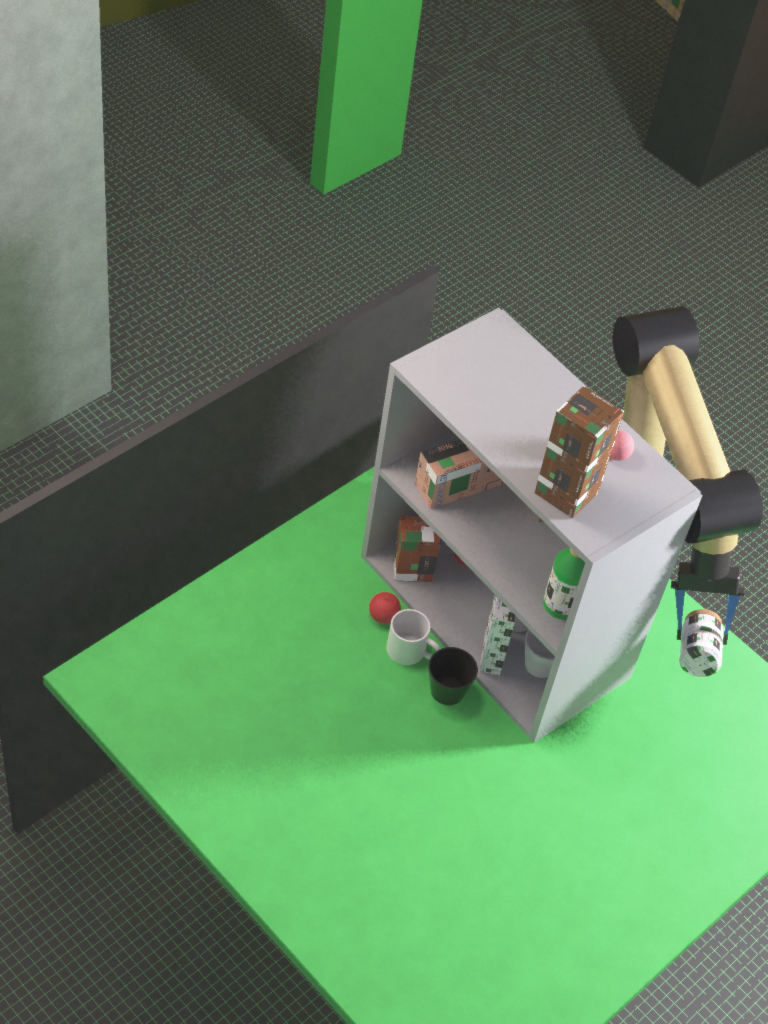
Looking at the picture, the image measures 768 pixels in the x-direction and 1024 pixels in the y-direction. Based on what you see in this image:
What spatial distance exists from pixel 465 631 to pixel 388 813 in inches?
16.07

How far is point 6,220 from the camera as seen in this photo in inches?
152.02

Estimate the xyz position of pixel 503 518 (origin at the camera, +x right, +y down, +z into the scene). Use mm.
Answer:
(212, 12, 3042)

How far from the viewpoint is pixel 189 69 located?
5454mm

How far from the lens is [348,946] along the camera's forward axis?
2.807 metres

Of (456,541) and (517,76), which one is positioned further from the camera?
(517,76)

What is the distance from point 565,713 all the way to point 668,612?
350 millimetres

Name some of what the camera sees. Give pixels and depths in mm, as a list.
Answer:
- cup (451, 674): 3146 mm
- jar (701, 643): 2987 mm

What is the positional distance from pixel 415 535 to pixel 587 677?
0.417 meters

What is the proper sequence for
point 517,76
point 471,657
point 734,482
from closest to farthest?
1. point 734,482
2. point 471,657
3. point 517,76

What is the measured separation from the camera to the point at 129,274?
4.855 meters

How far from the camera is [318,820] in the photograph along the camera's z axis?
2.944 meters

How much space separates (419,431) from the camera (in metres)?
3.084

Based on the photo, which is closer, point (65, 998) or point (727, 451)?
point (65, 998)

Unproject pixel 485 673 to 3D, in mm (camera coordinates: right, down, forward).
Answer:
(186, 297, 3151)

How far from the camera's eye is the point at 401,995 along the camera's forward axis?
2.764 meters

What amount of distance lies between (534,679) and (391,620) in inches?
11.27

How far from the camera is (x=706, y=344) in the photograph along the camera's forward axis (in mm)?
4918
